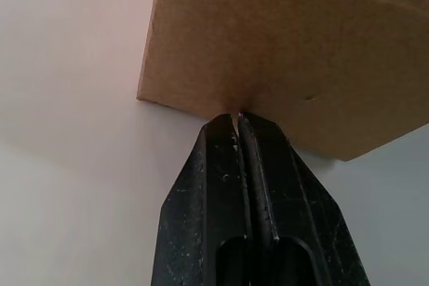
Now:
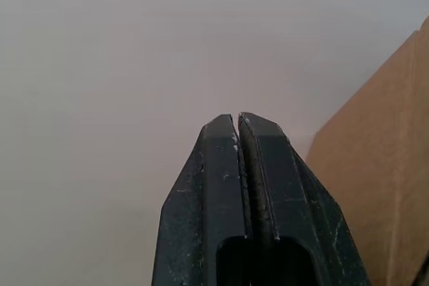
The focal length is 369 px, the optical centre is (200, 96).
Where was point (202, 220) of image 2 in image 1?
on the gripper
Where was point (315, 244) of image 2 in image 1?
on the gripper
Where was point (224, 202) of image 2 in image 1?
on the gripper
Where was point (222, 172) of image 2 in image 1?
on the gripper
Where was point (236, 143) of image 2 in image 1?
on the gripper
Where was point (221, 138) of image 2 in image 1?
on the gripper
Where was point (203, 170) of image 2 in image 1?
on the gripper
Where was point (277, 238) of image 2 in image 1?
on the gripper
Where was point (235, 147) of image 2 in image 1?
on the gripper
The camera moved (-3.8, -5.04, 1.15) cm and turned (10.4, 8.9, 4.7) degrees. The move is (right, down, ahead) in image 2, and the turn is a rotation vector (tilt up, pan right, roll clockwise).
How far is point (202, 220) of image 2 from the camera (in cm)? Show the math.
In image 1: it moves with the camera, so can't triangulate
Depth ≈ 6.1 cm
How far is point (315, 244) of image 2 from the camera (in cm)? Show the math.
In image 1: it moves with the camera, so can't triangulate
Depth ≈ 5.6 cm
